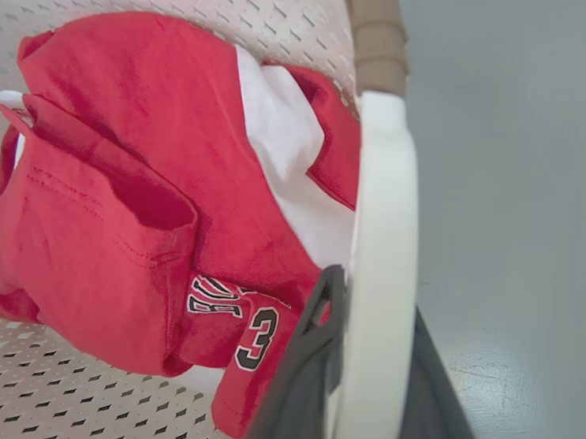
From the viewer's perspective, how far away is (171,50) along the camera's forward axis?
17.8 cm

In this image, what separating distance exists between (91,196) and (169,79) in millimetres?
61

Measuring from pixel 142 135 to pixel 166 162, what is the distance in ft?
0.056

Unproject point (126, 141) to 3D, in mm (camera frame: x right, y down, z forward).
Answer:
(-76, -36, 190)

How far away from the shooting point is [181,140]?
182mm

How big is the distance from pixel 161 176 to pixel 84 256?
4.8cm

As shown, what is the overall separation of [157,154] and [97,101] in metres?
0.040

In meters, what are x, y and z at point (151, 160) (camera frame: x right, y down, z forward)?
(-0.064, -0.027, 0.188)

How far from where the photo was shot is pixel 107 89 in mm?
190

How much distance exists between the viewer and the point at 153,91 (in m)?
0.185

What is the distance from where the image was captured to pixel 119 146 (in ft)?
0.623

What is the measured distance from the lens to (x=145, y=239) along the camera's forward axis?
170 millimetres

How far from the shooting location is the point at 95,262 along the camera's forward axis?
18.4 centimetres

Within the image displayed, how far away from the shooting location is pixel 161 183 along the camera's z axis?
0.186 meters

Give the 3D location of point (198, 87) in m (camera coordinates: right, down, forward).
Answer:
(-0.041, -0.058, 0.175)

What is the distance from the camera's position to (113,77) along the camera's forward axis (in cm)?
18.8
